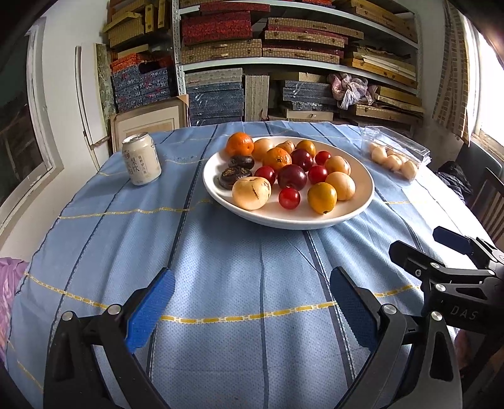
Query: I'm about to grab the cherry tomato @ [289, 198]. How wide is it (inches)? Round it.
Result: 1
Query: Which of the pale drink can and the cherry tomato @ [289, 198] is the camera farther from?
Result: pale drink can
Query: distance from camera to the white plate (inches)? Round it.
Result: 9
